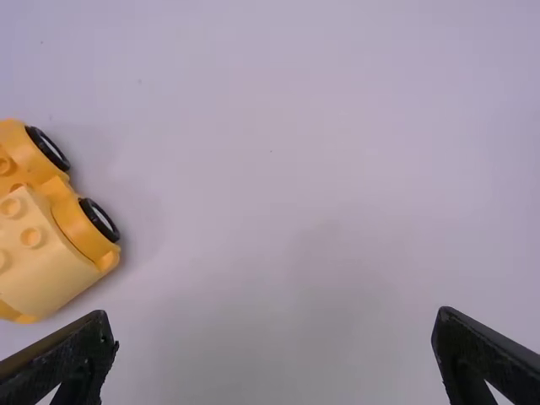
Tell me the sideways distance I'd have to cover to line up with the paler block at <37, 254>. Left by 0.100 m
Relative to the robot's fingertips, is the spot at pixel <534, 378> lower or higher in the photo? Lower
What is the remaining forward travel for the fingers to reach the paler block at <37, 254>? About 0.046 m
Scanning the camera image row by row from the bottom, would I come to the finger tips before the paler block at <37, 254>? Yes
